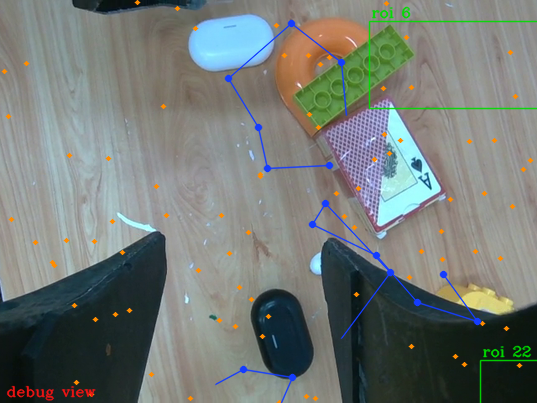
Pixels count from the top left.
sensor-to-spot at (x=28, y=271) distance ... 270 mm
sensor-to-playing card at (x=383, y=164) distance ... 280 mm
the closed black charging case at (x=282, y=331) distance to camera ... 264 mm
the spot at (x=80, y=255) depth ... 275 mm
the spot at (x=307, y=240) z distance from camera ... 292 mm
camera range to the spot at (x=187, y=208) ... 284 mm
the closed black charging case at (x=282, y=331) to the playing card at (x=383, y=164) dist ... 148 mm
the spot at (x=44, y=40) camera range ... 281 mm
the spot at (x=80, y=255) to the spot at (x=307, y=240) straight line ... 178 mm
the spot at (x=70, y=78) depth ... 281 mm
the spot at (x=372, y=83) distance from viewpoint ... 275 mm
